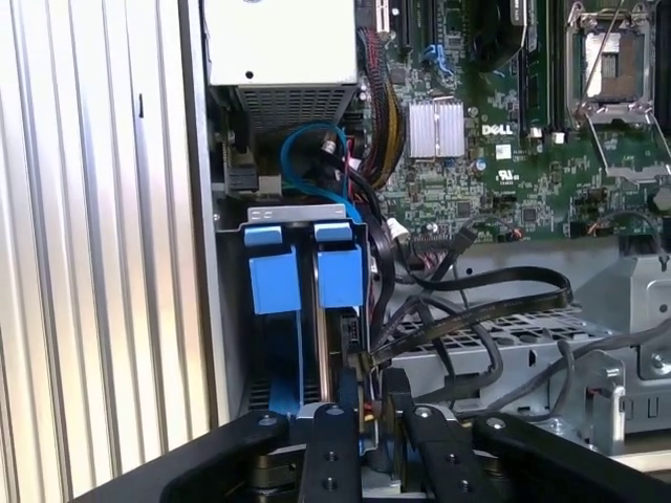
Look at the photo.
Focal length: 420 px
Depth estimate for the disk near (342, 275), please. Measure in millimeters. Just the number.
190
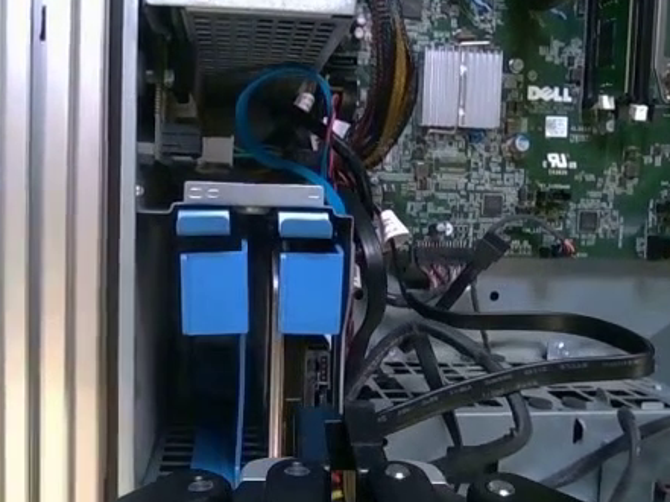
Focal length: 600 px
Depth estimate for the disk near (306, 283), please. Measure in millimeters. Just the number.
191
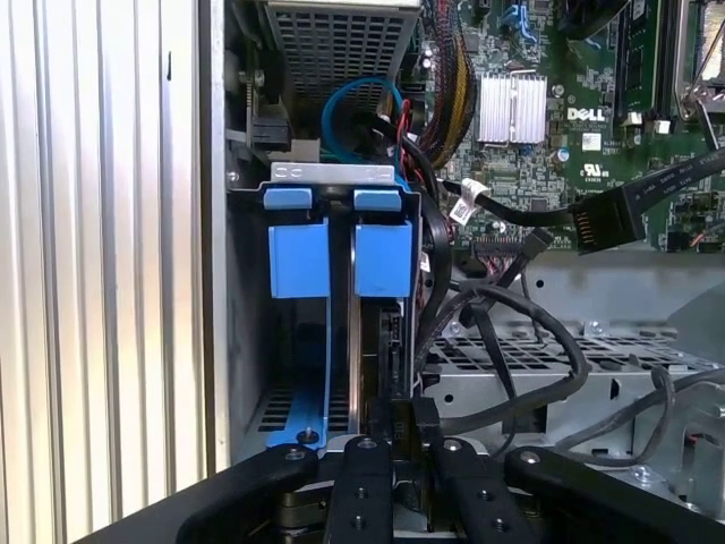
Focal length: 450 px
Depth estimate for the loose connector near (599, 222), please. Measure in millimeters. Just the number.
112
